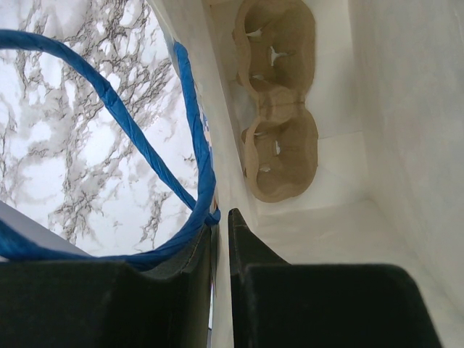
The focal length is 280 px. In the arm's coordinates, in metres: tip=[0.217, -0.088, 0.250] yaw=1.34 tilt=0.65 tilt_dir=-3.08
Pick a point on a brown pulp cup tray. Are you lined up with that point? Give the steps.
Brown pulp cup tray: pixel (274, 32)
Where the gripper would land if lowered straight down: (265, 150)
Gap right in the picture ~ 0.005 m
Gap up in the picture ~ 0.136 m
Picture right, in the arm's axes = (cos(yaw), sin(yaw)) = (cos(1.34), sin(1.34)) = (0.229, 0.973)
Picture up, in the arm's axes = (-sin(yaw), cos(yaw)) = (-0.973, 0.229)
Move = gap right * picture right + gap up * picture up = 0.005 * (0.229, 0.973) + 0.136 * (-0.973, 0.229) = (-0.131, 0.036) m
Target = tip + move = (0.217, -0.088) + (-0.131, 0.036) = (0.086, -0.052) m
Distance to move = sqrt((-0.131)**2 + 0.036**2) = 0.136 m
Lined up (within 0.02 m)? 0.136 >= 0.02, so no
